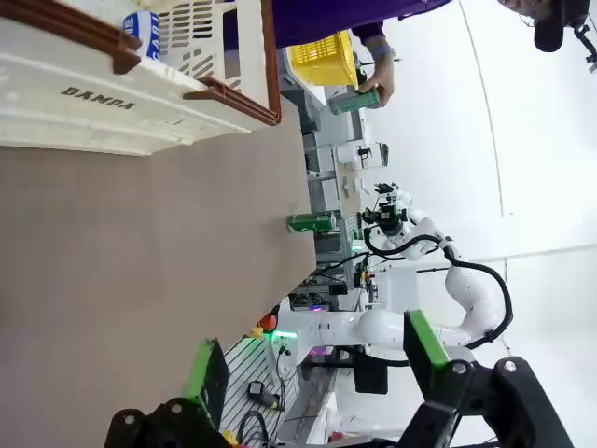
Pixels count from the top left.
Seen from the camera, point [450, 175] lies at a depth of 14.8 ft.
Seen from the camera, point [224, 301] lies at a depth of 2.0 ft.
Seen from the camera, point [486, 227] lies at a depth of 14.4 ft.
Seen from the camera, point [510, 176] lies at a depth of 13.7 ft.
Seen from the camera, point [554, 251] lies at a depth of 13.2 ft.
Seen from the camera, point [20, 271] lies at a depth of 0.8 ft.
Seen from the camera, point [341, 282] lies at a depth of 10.0 ft.
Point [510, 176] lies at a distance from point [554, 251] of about 4.3 ft.
